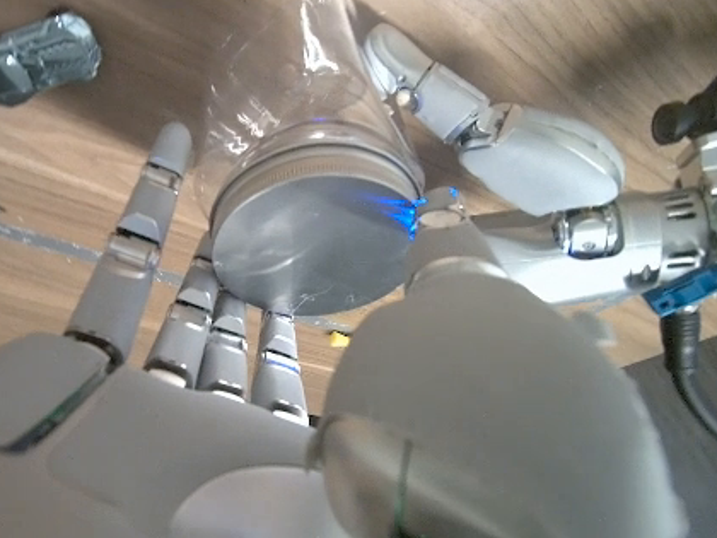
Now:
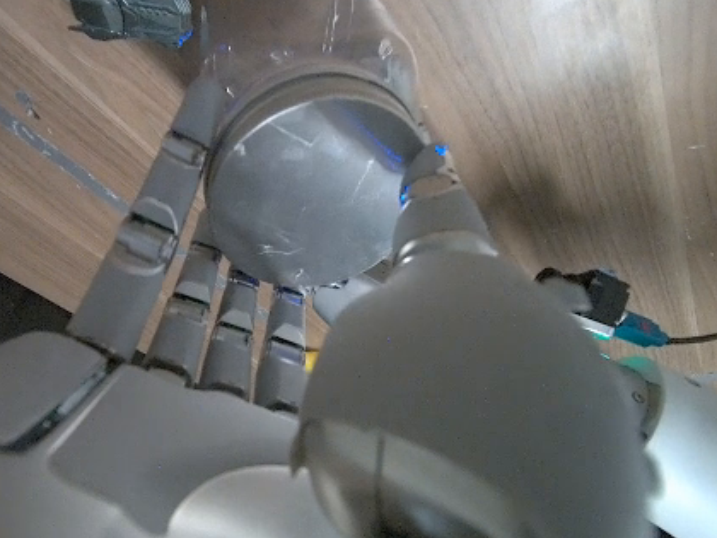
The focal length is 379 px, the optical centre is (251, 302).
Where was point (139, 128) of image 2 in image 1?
[98, 179]
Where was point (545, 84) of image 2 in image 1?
out of view
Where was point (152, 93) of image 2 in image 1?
[94, 136]
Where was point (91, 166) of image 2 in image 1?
[71, 236]
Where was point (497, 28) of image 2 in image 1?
out of view
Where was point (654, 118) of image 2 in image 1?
out of view
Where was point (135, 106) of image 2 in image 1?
[84, 158]
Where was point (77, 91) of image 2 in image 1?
[26, 168]
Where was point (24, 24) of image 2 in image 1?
out of view
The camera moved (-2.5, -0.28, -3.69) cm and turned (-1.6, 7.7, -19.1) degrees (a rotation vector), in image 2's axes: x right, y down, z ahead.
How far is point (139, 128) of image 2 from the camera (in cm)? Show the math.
Same point in image 1: (98, 179)
Lens distortion: small, but non-square pixels can throw off triangulation
Depth ≈ 28.9 cm
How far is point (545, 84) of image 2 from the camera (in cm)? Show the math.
Same point in image 1: out of view, so can't triangulate
Depth ≈ 21.4 cm
